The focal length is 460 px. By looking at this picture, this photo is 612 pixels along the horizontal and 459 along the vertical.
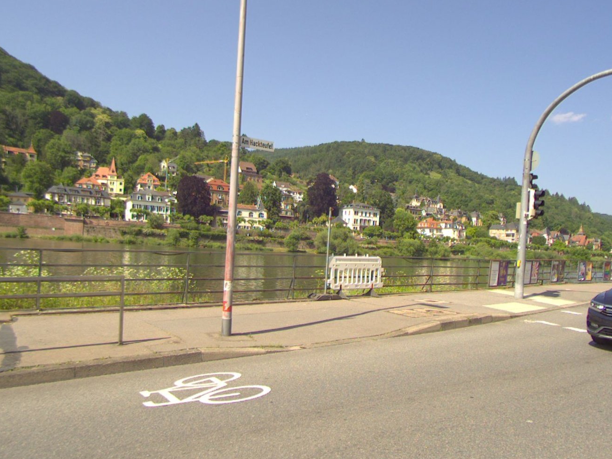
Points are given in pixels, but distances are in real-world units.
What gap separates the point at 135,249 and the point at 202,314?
188cm

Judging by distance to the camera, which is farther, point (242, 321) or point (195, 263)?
point (195, 263)

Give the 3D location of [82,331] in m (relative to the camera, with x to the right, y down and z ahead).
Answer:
(-3.29, 1.44, 6.57)

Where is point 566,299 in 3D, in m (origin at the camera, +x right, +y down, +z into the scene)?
(8.02, 2.07, 14.46)

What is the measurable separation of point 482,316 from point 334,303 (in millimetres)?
3225

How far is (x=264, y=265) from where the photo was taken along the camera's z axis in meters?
10.6

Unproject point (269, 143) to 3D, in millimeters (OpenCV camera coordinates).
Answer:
(-607, -1333, 7501)

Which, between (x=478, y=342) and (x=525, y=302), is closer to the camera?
(x=478, y=342)

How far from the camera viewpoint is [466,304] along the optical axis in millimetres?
11358

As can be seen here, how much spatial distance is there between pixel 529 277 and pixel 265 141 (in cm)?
1543

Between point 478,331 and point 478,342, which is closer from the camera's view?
point 478,342

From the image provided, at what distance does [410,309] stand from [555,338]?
2.80m

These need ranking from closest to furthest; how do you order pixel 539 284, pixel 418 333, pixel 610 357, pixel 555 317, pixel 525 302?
1. pixel 610 357
2. pixel 418 333
3. pixel 555 317
4. pixel 525 302
5. pixel 539 284

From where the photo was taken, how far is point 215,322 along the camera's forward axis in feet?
24.1

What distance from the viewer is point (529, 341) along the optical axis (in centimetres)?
783

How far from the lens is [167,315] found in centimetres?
803

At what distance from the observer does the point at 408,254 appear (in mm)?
13868

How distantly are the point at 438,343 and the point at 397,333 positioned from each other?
92 centimetres

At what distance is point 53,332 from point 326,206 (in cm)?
682

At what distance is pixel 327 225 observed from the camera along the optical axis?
11515mm

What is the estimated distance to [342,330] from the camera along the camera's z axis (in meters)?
8.00

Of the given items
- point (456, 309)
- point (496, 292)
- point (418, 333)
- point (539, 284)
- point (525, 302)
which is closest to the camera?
point (418, 333)

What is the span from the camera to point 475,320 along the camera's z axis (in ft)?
32.2
